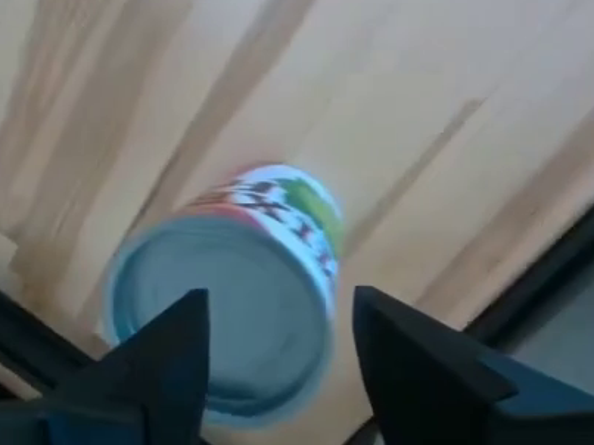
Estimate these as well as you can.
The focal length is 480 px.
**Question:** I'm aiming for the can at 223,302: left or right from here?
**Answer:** left

